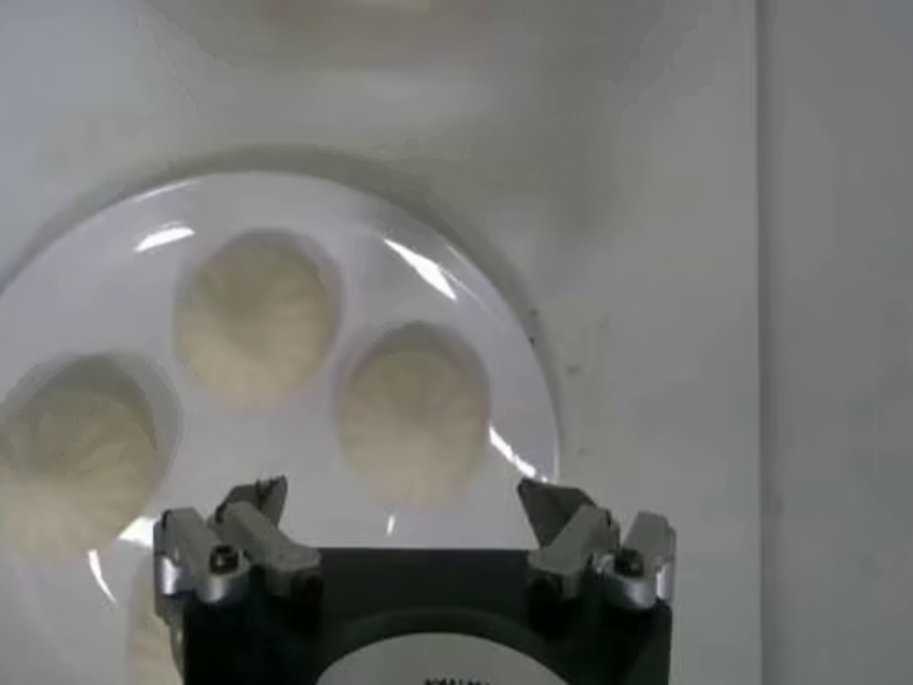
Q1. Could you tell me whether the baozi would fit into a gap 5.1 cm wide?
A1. No

